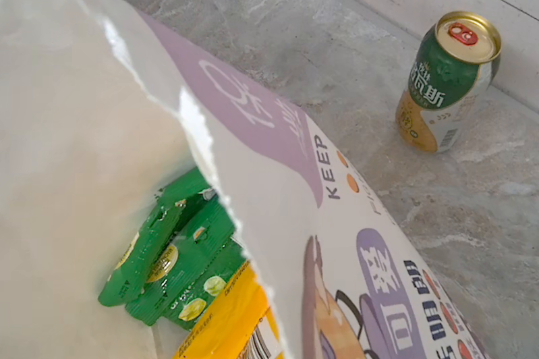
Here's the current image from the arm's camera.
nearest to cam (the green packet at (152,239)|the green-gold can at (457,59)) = green packet
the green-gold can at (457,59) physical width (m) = 0.06
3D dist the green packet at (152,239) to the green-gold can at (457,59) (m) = 0.26
